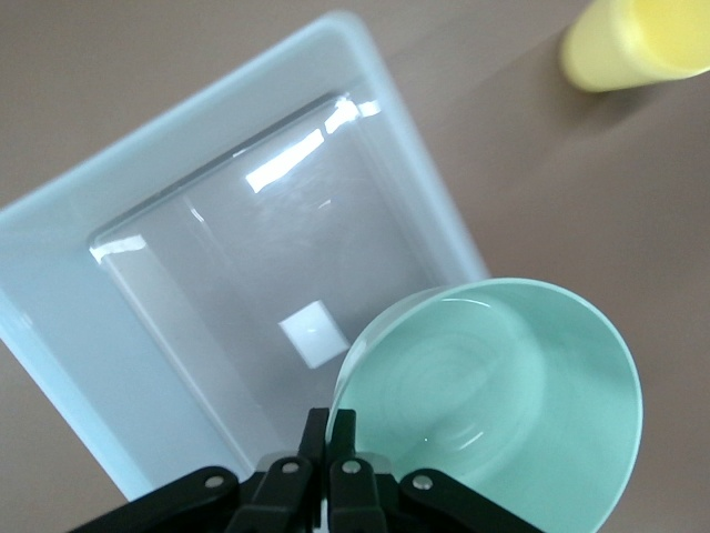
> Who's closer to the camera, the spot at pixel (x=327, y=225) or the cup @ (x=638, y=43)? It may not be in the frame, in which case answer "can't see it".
the cup @ (x=638, y=43)
